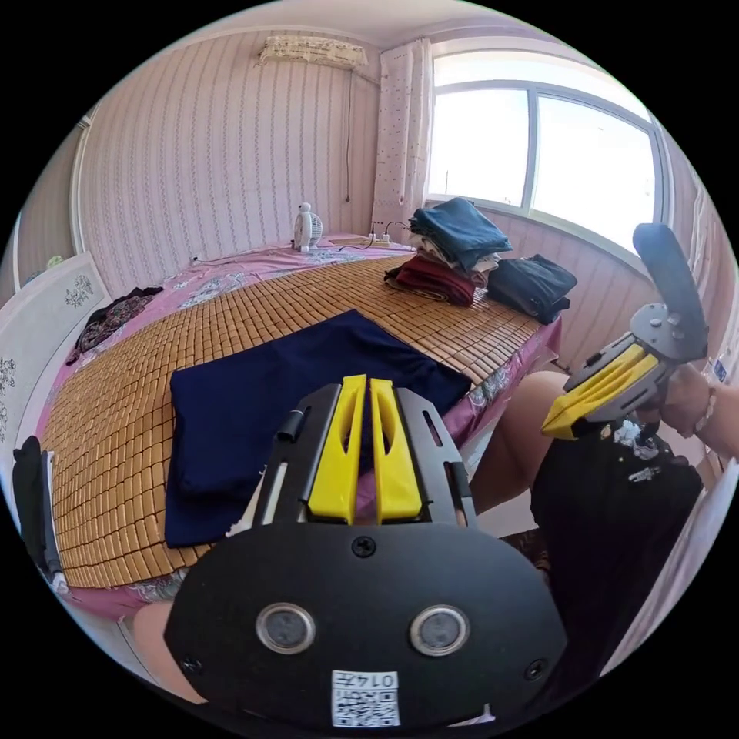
**Give the depth of point column 299, row 329 relative to the camera. I need it in millimeters. Answer in a sentence.**
I'd say 531mm.

**What distance is point column 266, row 401 from the camera at? I need it in millimeters. Tell me briefly.**
Maybe 324mm.

**Please estimate how far point column 434, row 489 lies from point column 233, row 286. I need it in millimeters. Tell me briefly.**
1075mm

**Depth to point column 233, row 286, please. I need it in millimeters. Tell me briefly.**
Roughly 810mm from the viewpoint.

**Say whether point column 386, row 296 is located less than 900mm from the camera that shot this.**
Yep.

**Tell me the distance from the viewpoint to point column 434, row 489. I need it in millimeters. Answer in a sentence.**
Its depth is about 65mm.

**which one is more distant point column 219, row 415 or point column 203, row 448
Answer in a sentence.**
Point column 219, row 415 sits farther back.

